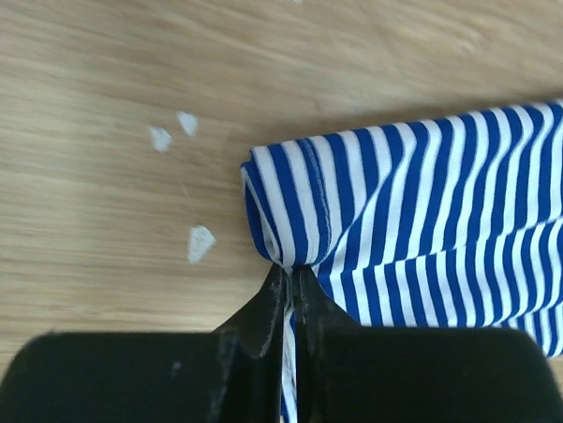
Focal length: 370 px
**To line up with the striped cloth at pixel <456, 220>, should the gripper sidestep left or right?**
Right.

**For alignment with the gripper, which side of the frame should the small white scrap at pixel <202, 239> be shifted toward?**
Right.

**Is the gripper's fingertip position past the striped cloth at pixel <456, 220> after moving 30 millimeters forward? Reply YES or NO.**
YES.

